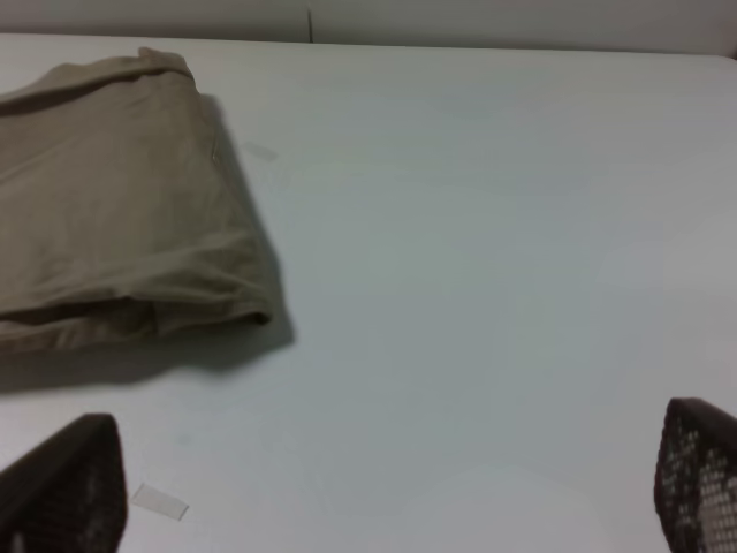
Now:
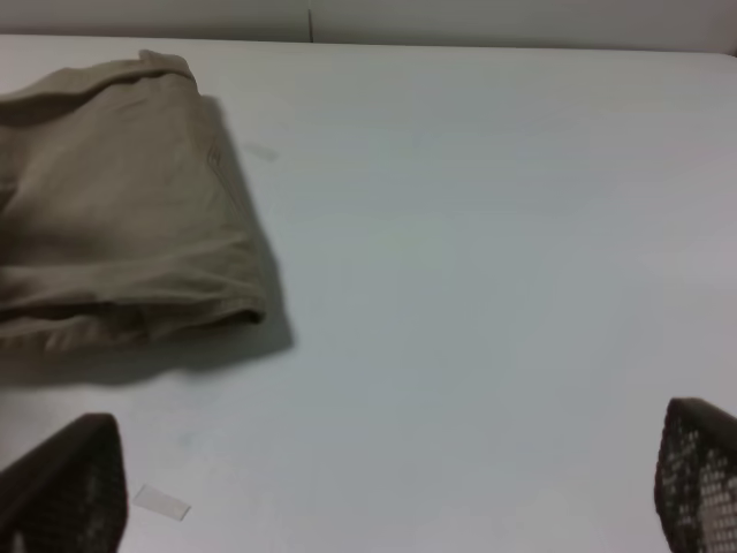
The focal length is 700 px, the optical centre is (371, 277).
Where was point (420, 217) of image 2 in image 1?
[422, 217]
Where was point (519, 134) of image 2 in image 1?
[518, 136]
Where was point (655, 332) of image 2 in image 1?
[653, 332]
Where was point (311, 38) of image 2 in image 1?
[310, 38]
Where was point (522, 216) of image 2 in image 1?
[521, 216]
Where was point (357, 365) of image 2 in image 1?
[362, 364]
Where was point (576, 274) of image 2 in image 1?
[575, 275]
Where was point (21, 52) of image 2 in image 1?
[17, 47]
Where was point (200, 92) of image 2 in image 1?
[199, 91]
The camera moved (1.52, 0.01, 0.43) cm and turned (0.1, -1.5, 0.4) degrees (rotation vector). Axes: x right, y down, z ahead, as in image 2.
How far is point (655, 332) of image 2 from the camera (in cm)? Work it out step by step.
In image 1: (653, 332)
Lens distortion: small
Corrected for the turn = (653, 332) rotated by (-0.1, 1.5, -0.4) degrees = (675, 332)
Parallax in x = 675 - 655 = 20 px
Pixels from centre = 675 - 371 = 304 px
Depth = (focal length * move right - pixels from centre * move ahead) / parallax = (700 * 1.52 - 304 * 0.43) / 20 = (1064 - 130.72) / 20 = 933.28 / 20 = 46.7 cm
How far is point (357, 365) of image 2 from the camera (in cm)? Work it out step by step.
In image 1: (362, 364)
Lens distortion: small
Corrected for the turn = (362, 364) rotated by (-0.1, 1.5, -0.4) degrees = (381, 365)
Parallax in x = 381 - 357 = 24 px
Pixels from centre = 381 - 371 = 10 px
Depth = (focal length * move right - pixels from centre * move ahead) / parallax = (700 * 1.52 - 10 * 0.43) / 24 = (1064 - 4.3) / 24 = 1059.7 / 24 = 44.2 cm
